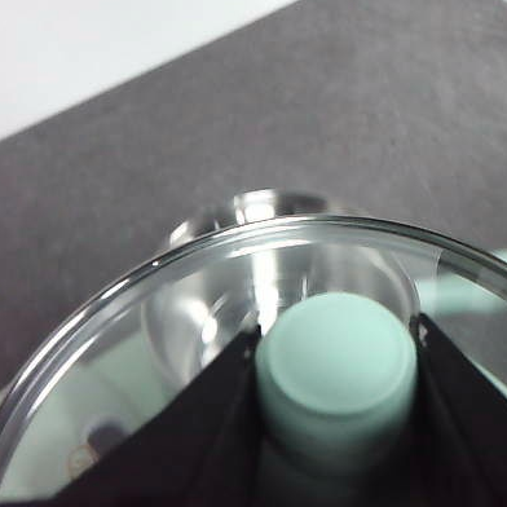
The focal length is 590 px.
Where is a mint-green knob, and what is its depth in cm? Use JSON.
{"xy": [336, 357], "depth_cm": 10.3}
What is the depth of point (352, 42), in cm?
77.6
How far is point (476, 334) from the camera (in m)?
0.169
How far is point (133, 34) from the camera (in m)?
0.666
